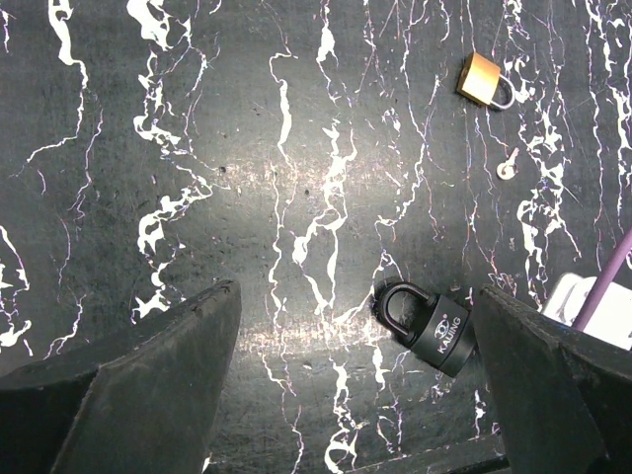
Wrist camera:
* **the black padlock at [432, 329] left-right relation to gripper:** right
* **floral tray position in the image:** can't see any floral tray
